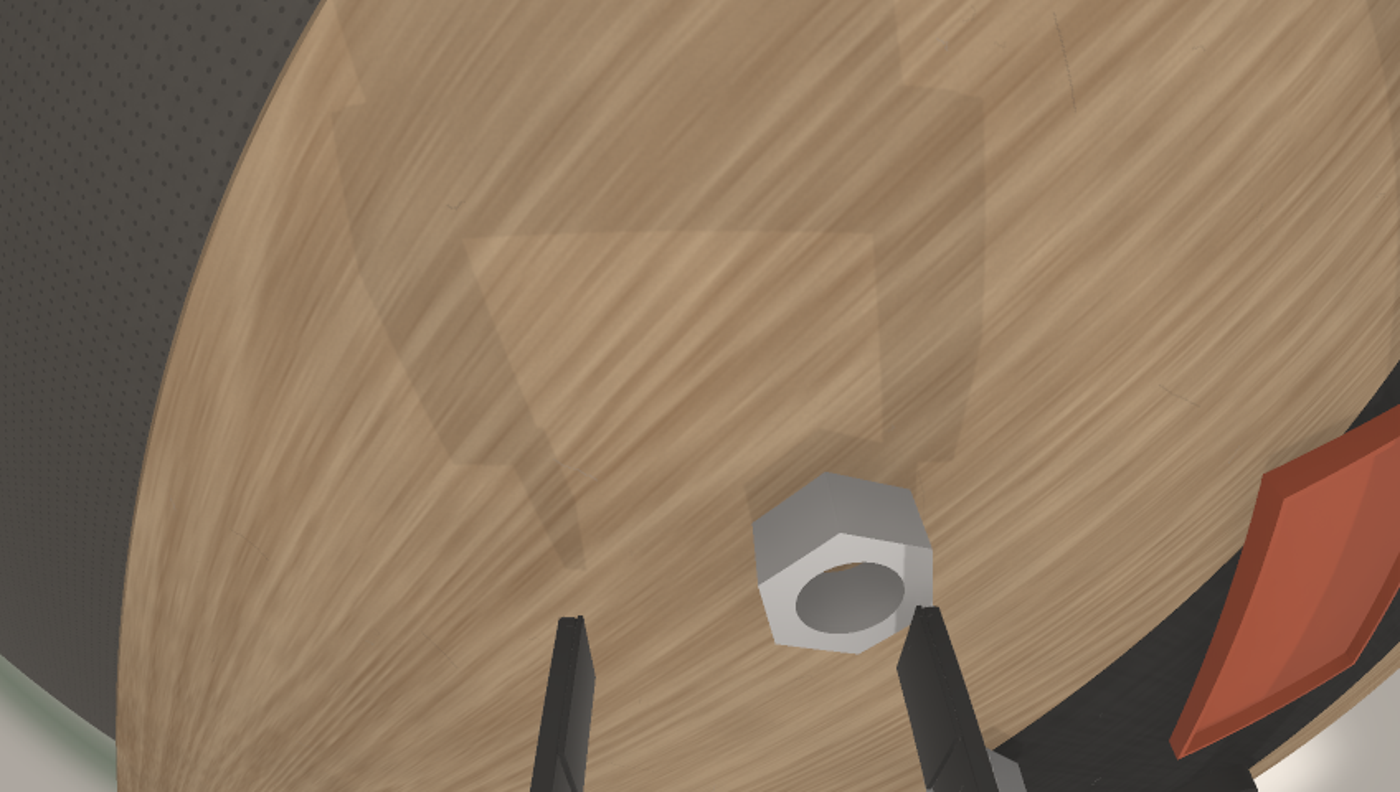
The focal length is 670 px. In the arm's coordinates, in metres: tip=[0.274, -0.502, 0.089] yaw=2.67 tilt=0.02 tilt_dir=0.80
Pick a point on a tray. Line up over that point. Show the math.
Tray: at (1305, 583)
Spot straight below the gripper: (745, 574)
Offset right in the picture ≈ 0.191 m
Offset up in the picture ≈ -0.028 m
Picture right, in the arm's axes = (cos(yaw), sin(yaw)) = (cos(2.67), sin(2.67)) = (-0.891, 0.454)
Picture up, in the arm's axes = (-sin(yaw), cos(yaw)) = (-0.454, -0.891)
Move = offset right × picture right + offset up × picture up = 0.191 × (-0.891, 0.454) + (-0.028) × (-0.454, -0.891) = (-0.157, 0.112) m
Target = tip + move = (0.274, -0.502) + (-0.157, 0.112) = (0.117, -0.390) m
Distance to move = √((-0.157)² + 0.112²) = 0.193 m
Already lined up (within 0.02 m)? 0.193 ≥ 0.02, so no
